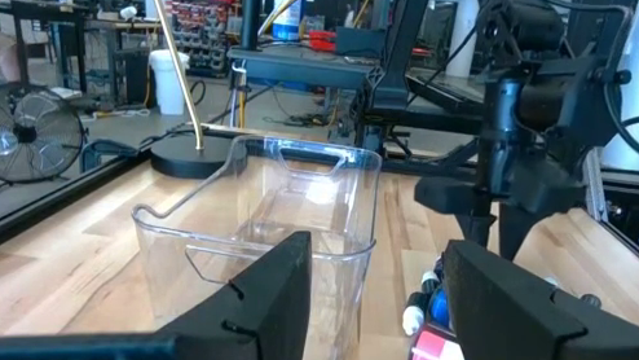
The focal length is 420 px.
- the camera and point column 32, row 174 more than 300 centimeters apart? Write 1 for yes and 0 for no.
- 0
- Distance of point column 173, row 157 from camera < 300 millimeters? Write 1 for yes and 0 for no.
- 0
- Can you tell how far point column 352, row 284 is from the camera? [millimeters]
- approx. 276 millimeters
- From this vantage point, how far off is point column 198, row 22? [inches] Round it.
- approx. 156 inches
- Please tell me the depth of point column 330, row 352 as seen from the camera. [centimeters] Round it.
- approx. 28 centimeters
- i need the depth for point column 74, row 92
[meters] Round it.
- approx. 3.48 meters
